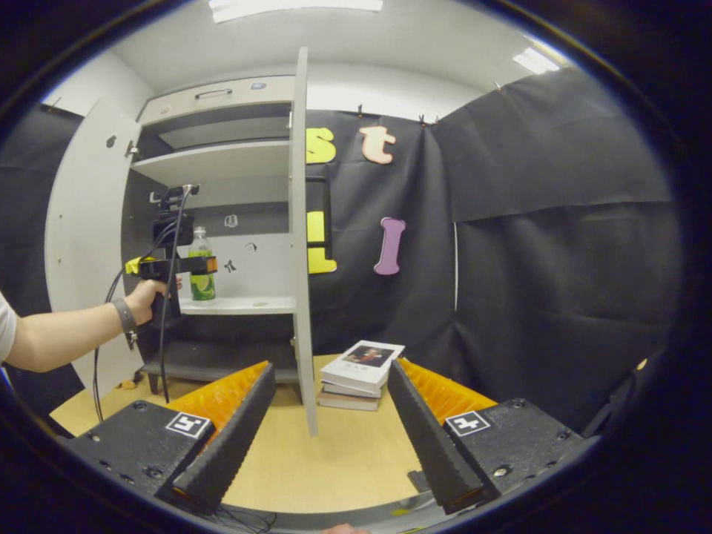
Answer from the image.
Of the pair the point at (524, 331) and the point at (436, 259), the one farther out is the point at (436, 259).
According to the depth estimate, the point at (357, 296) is 107.2 cm from the camera.
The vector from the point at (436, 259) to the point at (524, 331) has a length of 58.1 cm.
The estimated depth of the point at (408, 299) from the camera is 113.2 cm.
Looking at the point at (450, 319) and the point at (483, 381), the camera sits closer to the point at (483, 381).
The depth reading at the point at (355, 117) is 105.0 cm.
